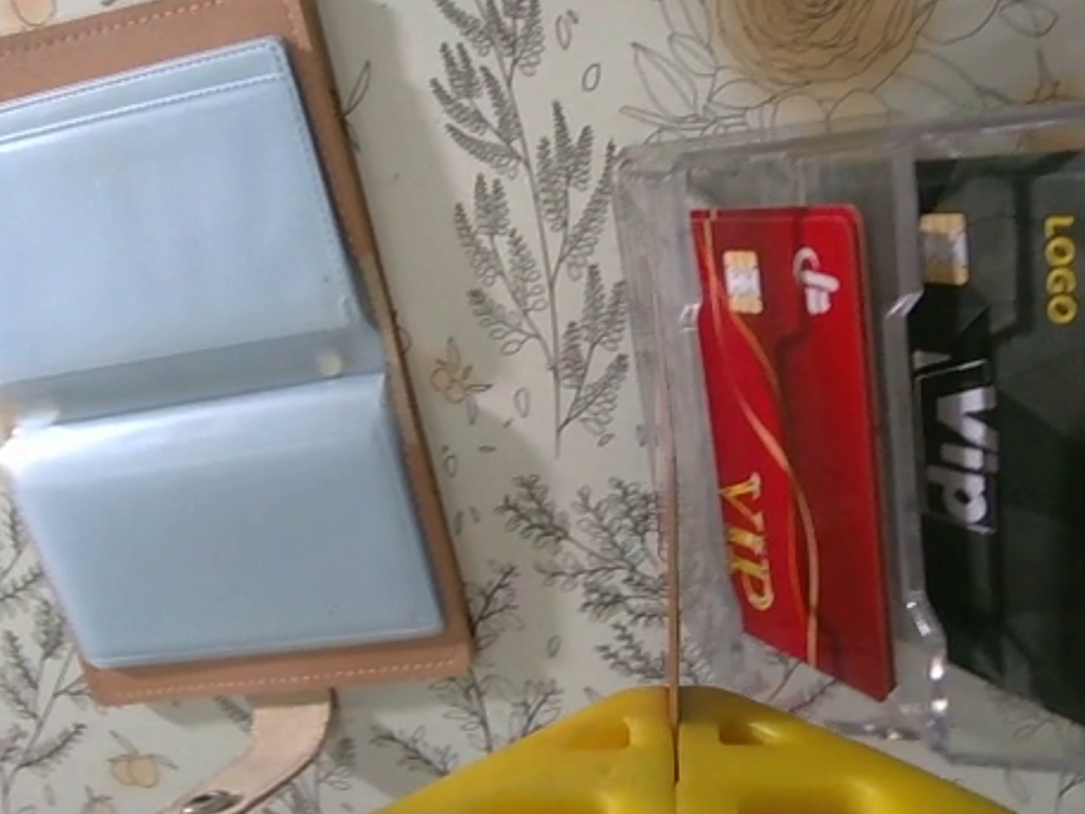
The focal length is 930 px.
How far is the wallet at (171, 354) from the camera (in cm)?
21.2
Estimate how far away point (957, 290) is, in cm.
14.6
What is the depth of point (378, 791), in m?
0.24
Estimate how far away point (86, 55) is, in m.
0.19
